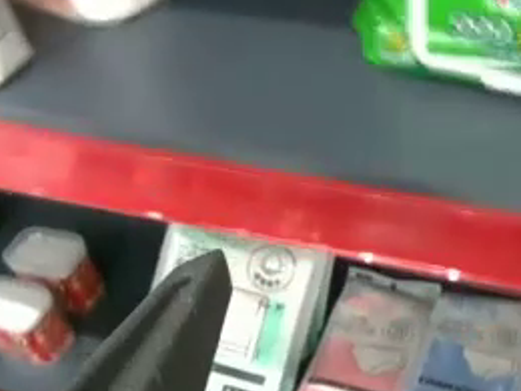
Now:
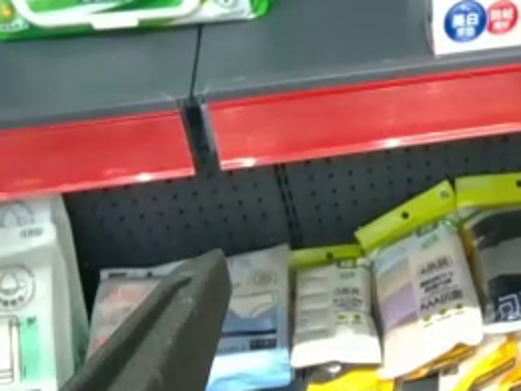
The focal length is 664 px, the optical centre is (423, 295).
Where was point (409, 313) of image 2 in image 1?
out of view
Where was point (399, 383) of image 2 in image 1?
out of view
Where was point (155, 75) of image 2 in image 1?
out of view
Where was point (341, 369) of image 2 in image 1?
out of view
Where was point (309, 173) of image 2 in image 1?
out of view
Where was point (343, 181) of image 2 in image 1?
out of view
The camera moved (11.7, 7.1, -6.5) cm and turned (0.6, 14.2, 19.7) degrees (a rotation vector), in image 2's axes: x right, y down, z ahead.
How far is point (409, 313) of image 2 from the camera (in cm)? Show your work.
Match in image 1: out of view, so can't triangulate
Depth by eye ≈ 73.2 cm
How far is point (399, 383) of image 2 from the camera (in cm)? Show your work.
Match in image 1: out of view, so can't triangulate
Depth by eye ≈ 73.5 cm
